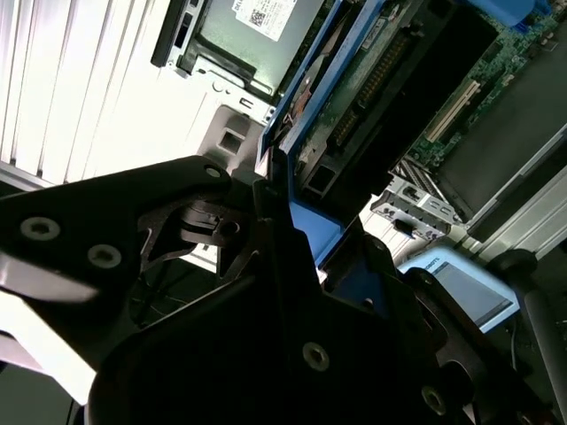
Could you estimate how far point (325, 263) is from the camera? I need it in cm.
~13.9 centimetres.
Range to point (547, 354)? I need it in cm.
~50.6 centimetres.
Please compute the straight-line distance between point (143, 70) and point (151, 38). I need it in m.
~0.042 metres.
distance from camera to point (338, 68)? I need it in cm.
~13.9 centimetres.
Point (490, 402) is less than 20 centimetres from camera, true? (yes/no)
Yes.
